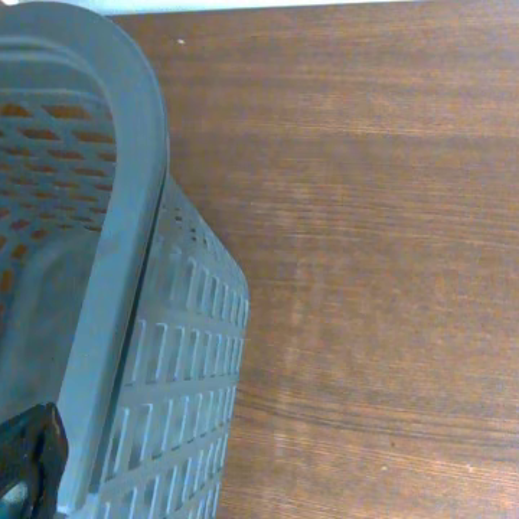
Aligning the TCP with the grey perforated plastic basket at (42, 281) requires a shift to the left.
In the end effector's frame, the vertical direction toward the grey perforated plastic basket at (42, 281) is down.
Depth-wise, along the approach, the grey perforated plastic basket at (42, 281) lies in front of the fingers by 33 centimetres.
